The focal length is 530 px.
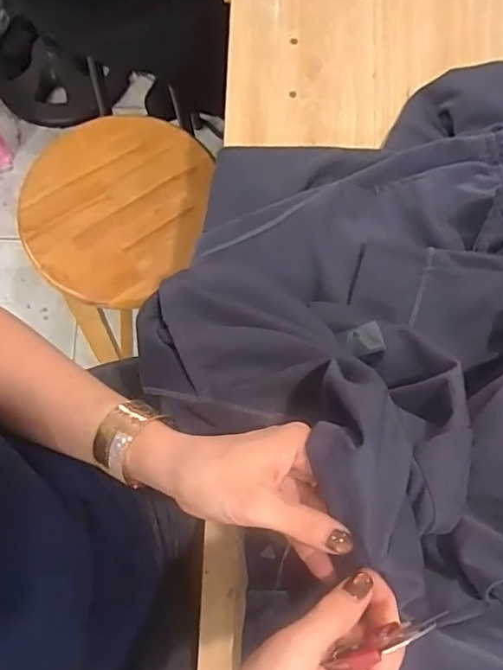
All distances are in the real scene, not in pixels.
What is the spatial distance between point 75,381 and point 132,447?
0.061m

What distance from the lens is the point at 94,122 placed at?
834mm

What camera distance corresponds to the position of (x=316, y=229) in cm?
53.5

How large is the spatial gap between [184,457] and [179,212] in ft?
1.750

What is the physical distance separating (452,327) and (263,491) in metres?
0.271

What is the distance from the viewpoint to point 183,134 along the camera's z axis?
0.813 metres

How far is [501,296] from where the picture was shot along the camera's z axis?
452 millimetres

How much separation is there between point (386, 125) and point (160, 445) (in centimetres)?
45.7

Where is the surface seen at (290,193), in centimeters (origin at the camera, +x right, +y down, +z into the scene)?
(4.2, -12.9, 55.2)

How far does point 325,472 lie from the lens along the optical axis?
27.8 cm

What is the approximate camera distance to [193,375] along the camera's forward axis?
397mm

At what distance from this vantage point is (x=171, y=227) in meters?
0.763

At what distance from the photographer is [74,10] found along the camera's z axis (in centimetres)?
81.7

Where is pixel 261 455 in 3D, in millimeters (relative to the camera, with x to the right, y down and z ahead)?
(6, 70, 285)

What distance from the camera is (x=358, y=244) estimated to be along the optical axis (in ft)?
1.717

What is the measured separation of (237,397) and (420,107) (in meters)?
0.403

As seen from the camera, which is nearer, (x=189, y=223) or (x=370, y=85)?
(x=370, y=85)

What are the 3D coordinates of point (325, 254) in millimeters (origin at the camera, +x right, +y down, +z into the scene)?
(74, -69, 528)

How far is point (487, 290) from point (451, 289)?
30 millimetres

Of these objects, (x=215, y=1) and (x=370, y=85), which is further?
(x=215, y=1)
